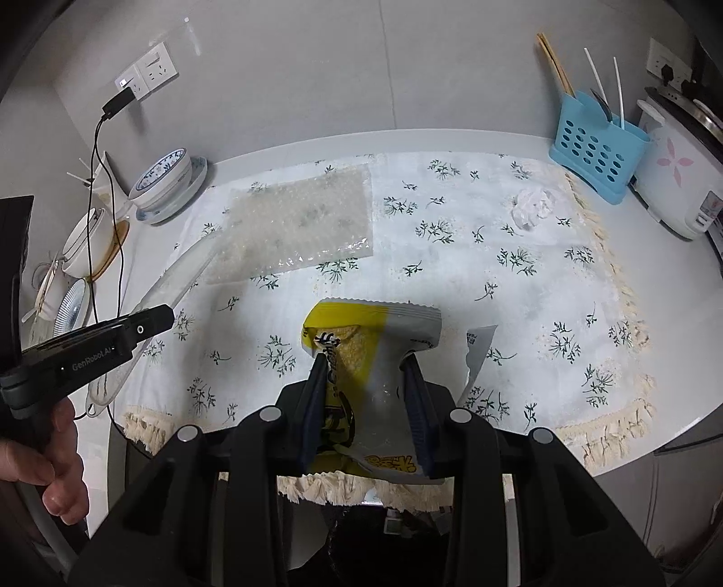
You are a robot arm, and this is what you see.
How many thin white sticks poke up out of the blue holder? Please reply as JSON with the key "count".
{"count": 2}

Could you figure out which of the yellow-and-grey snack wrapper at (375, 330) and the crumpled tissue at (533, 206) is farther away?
The crumpled tissue

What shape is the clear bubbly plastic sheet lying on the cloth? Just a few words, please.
Roughly rectangular

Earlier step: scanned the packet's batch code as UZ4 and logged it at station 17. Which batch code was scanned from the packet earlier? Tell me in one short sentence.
The batch code scanned was UZ4.

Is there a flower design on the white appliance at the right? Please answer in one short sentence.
Yes, there is a pink flower on it.

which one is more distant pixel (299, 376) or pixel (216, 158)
Pixel (216, 158)

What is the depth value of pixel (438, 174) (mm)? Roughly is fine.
360 mm

